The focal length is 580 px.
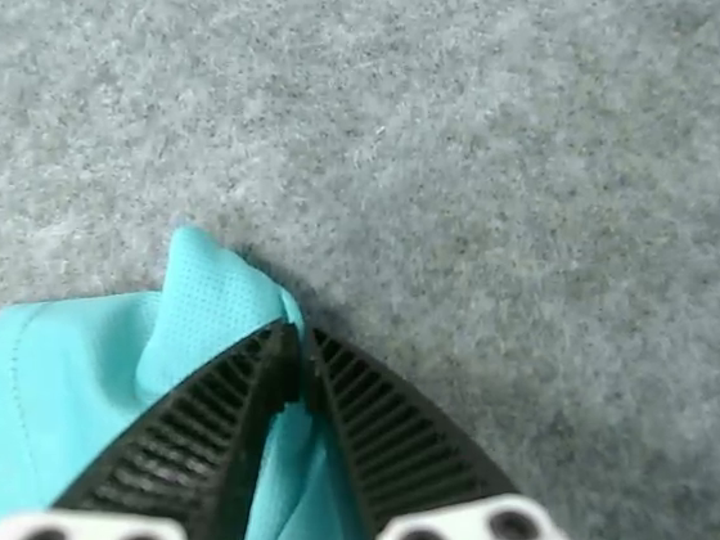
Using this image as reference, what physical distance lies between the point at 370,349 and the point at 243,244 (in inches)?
1.65

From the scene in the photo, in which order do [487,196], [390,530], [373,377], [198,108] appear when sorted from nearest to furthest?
[390,530] → [373,377] → [487,196] → [198,108]

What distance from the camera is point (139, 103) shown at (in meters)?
0.161

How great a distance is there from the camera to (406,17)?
14.4cm

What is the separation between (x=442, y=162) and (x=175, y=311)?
72 millimetres

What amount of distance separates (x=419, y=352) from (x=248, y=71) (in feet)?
0.282

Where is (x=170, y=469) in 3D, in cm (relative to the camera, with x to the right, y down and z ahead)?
(-2.9, 3.0, 8.8)

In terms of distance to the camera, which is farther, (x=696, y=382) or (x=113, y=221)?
(x=113, y=221)

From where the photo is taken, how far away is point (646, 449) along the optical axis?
119 mm

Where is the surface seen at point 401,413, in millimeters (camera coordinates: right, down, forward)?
(7, 25, 103)

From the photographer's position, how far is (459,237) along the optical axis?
13.3 centimetres

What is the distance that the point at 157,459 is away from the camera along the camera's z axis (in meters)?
0.090

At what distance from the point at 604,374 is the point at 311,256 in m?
0.069

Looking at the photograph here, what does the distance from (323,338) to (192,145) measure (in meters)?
0.066

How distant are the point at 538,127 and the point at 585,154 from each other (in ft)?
0.039

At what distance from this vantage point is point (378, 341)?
134mm

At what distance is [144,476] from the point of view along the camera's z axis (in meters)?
0.087

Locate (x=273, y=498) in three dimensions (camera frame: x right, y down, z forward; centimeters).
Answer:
(-1.8, 4.8, 12.3)

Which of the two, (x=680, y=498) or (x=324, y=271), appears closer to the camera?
(x=680, y=498)

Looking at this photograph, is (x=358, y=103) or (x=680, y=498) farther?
(x=358, y=103)

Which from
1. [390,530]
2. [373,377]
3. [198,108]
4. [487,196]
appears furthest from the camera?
[198,108]

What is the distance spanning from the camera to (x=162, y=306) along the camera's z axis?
0.137m

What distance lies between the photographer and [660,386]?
120mm
